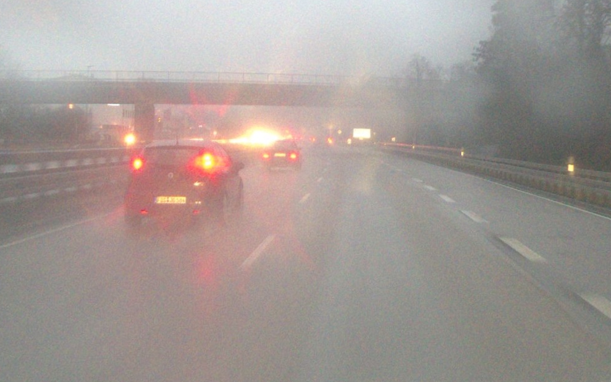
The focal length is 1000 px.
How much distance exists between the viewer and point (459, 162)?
2260 inches

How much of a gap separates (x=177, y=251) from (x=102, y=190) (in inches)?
55.4

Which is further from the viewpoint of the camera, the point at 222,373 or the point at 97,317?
the point at 97,317

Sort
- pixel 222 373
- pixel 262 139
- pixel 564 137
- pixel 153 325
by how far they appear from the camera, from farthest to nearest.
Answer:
pixel 262 139
pixel 564 137
pixel 153 325
pixel 222 373

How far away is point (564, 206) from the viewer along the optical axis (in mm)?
29714

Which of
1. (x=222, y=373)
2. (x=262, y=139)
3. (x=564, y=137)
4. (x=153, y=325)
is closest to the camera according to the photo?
(x=222, y=373)

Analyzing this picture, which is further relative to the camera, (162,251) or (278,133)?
(278,133)

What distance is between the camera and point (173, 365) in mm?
6961

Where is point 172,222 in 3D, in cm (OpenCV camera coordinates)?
(-200, 45, 1538)

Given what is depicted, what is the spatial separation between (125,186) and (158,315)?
6.66 meters

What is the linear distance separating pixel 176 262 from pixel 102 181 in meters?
1.61

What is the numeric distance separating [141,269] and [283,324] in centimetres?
719

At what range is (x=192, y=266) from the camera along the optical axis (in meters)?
15.4

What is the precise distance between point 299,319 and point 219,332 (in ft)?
3.03

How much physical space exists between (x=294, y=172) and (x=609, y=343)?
37.0 metres

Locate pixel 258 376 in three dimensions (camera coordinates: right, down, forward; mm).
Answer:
(-299, 1141, 6604)

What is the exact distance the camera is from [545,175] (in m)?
29.8

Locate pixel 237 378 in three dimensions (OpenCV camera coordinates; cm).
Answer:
(-43, 115, 659)

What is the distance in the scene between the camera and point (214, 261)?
15438 mm

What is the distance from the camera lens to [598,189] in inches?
1157

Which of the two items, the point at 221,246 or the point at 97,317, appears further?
the point at 221,246

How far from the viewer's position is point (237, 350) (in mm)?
7413

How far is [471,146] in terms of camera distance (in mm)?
57546
